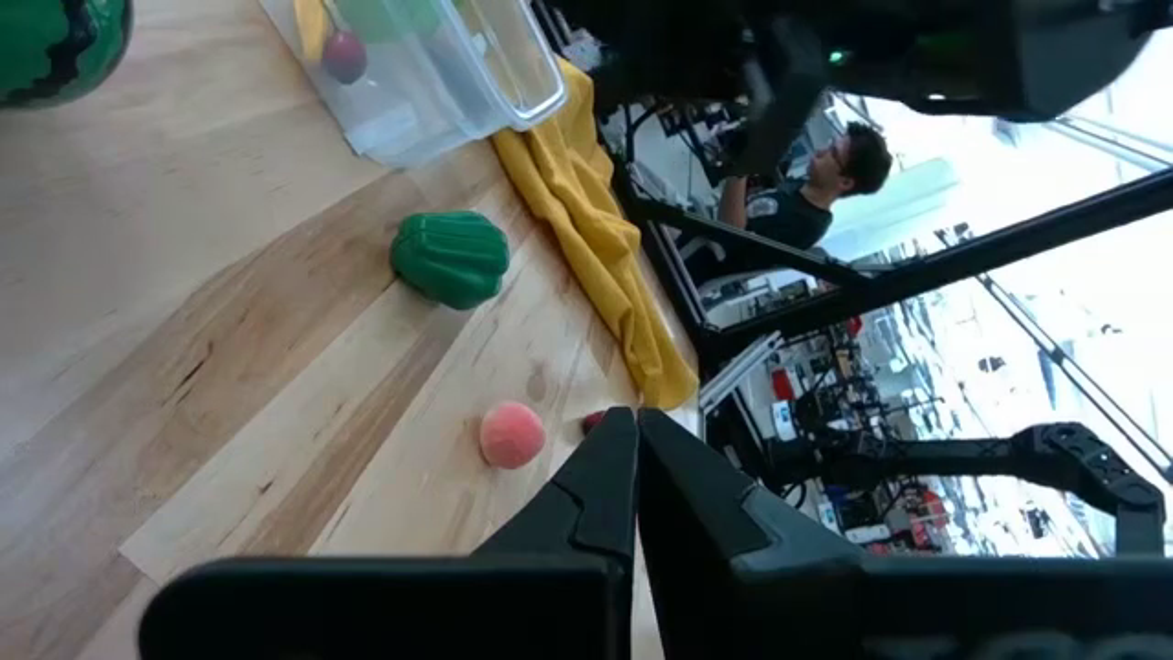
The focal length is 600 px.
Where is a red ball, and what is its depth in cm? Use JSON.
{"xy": [510, 429], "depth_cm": 30.1}
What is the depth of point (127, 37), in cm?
14.8
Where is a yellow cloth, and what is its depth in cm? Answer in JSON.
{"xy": [556, 162], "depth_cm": 50.3}
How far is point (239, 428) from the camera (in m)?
0.190
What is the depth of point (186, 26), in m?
0.221
